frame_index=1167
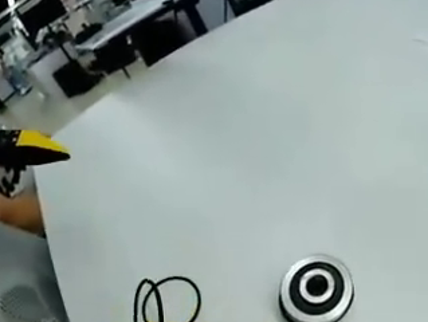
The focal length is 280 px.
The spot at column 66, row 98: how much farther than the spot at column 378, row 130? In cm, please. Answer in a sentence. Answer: Along the optical axis, the spot at column 66, row 98 is offset behind the spot at column 378, row 130 by 281.2 cm.
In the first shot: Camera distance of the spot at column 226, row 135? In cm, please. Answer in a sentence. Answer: In camera coordinates, the spot at column 226, row 135 has a depth of 29.2 cm.
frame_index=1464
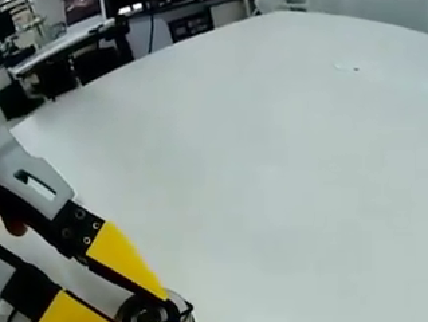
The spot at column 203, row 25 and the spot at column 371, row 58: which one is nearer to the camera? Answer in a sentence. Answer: Between the spot at column 203, row 25 and the spot at column 371, row 58, the one more in the foreground is the spot at column 371, row 58.
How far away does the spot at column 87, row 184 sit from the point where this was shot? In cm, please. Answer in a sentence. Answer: The spot at column 87, row 184 is at a depth of 25.5 cm.
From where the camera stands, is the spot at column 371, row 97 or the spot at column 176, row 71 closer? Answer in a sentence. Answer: Of the spot at column 371, row 97 and the spot at column 176, row 71, nearest the camera position is the spot at column 371, row 97.
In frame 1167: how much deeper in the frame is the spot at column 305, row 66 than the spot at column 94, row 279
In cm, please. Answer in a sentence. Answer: The depth of the spot at column 305, row 66 exceeds that of the spot at column 94, row 279 by 14.8 cm.
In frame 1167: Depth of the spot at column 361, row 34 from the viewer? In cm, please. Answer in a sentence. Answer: Measured from the camera, the spot at column 361, row 34 is 38.5 cm away.
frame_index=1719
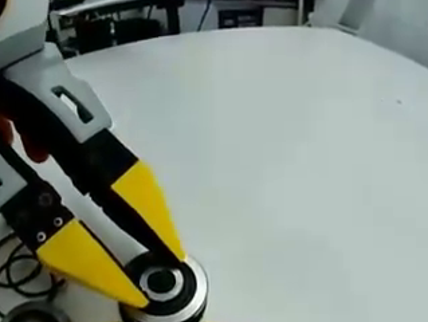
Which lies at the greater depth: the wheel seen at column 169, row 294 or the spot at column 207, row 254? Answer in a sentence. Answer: From the camera's viewpoint, the farther of the wheel seen at column 169, row 294 and the spot at column 207, row 254 is the spot at column 207, row 254.
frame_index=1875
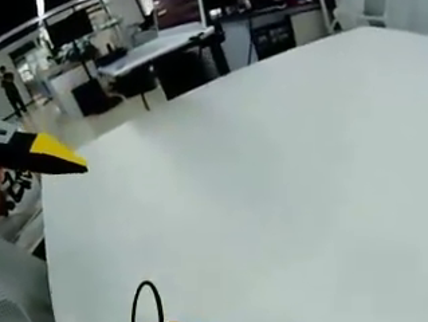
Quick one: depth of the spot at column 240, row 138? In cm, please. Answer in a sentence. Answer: By my estimate, the spot at column 240, row 138 is 37.3 cm from the camera.
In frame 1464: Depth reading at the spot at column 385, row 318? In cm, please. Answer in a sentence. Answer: The spot at column 385, row 318 is at a depth of 12.0 cm.
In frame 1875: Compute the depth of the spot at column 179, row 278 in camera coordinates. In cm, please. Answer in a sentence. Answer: The camera's distance to the spot at column 179, row 278 comes out to 21.1 cm.
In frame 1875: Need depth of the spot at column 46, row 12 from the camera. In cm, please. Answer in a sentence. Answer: The estimated depth of the spot at column 46, row 12 from the camera is 373.8 cm.
